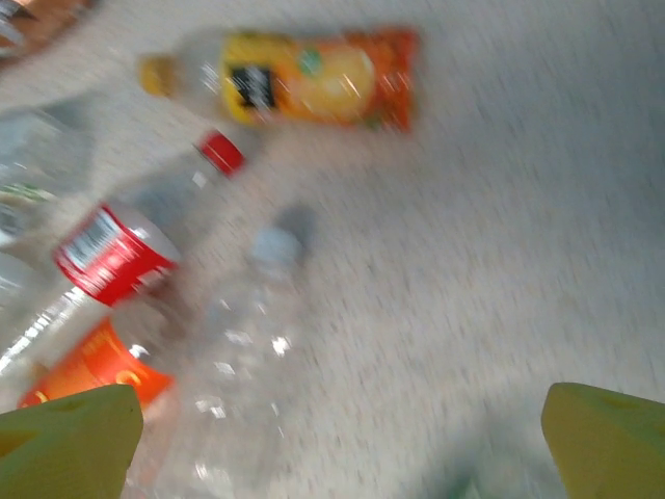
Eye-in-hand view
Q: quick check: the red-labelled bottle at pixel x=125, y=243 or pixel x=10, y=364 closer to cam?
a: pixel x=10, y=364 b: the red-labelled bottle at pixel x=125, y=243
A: b
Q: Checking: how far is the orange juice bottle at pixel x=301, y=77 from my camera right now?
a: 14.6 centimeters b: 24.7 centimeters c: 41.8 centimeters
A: b
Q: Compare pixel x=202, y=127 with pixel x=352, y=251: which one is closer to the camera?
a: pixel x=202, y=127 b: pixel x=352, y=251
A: b
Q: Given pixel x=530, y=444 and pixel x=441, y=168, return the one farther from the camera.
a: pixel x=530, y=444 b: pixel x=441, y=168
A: b
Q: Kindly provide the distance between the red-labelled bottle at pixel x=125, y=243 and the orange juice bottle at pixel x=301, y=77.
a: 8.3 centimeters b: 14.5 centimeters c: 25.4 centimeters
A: b
